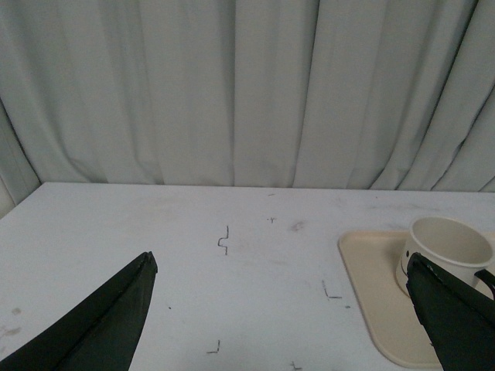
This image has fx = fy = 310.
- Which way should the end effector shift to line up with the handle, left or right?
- Right
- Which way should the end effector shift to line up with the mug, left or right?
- Right
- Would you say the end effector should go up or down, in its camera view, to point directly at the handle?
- Down
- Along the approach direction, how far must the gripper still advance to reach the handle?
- 6.5 in
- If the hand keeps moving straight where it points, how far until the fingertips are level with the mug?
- 9.5 in
